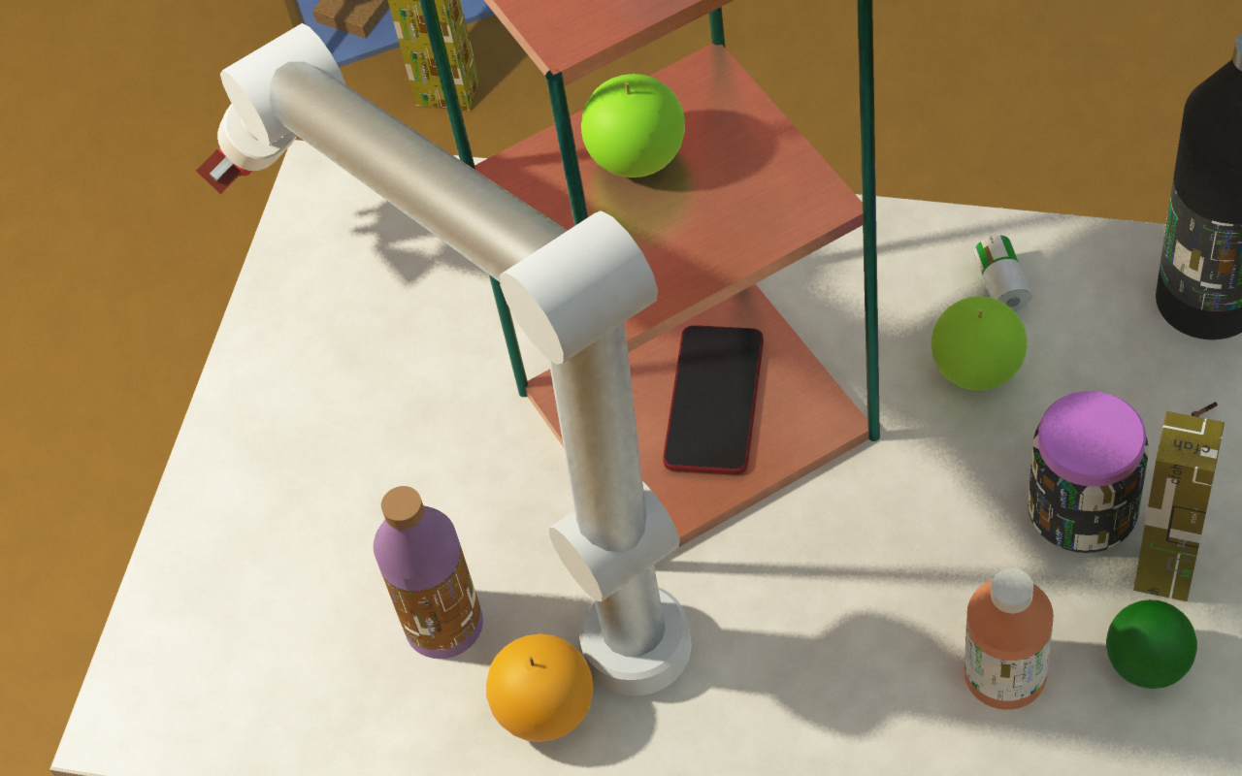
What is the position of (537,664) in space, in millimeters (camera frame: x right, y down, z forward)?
(-63, 208, 1662)

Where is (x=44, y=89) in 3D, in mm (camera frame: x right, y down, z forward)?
(-807, -417, 3093)

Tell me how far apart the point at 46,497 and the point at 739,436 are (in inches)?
46.74

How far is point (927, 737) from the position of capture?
1.677 metres

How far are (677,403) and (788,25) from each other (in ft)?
4.203

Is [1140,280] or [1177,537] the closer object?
[1177,537]

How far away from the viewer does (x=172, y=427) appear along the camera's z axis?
2737 mm

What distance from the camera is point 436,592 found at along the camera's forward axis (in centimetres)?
167.7

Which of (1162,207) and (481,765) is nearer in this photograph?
(481,765)

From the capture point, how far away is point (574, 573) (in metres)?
1.613

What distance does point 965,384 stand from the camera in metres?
1.820

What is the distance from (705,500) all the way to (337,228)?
46.4cm

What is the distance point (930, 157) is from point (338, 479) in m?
1.233

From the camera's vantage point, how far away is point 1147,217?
108.76 inches

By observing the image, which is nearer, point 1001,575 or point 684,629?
point 1001,575

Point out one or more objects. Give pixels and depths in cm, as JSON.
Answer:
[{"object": "phone", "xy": [713, 400], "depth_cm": 184.8}, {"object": "jar", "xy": [1088, 471], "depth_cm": 166.5}]

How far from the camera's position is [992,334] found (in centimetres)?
179.8

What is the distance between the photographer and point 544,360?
1916 millimetres
